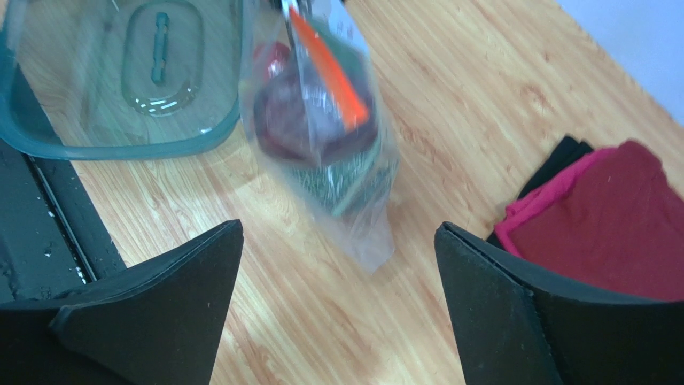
Straight-line distance, the surface at 64,28 to the surface at 539,213?
A. 307 millimeters
B. 635 millimeters
C. 441 millimeters
D. 213 millimeters
B
camera distance: the surface at 64,28 less than the surface at 539,213?
A. No
B. Yes
A
Please report the distance between the lens and the surface at 60,44.
A. 440 millimeters
B. 213 millimeters
A
Answer this for the image: the surface at 157,212 closer to the camera than the surface at 503,132?
A. No
B. Yes
B
